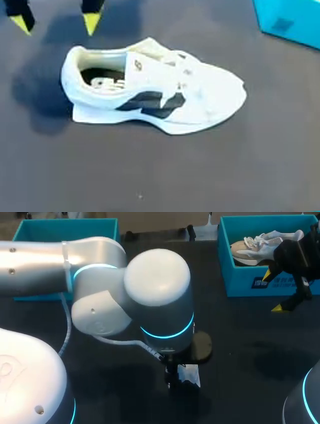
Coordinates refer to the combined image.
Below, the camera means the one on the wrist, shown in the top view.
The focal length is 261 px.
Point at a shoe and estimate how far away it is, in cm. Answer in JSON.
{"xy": [152, 88], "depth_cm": 33.8}
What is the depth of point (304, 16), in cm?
47.2
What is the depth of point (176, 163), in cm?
40.5
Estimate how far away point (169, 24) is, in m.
0.51
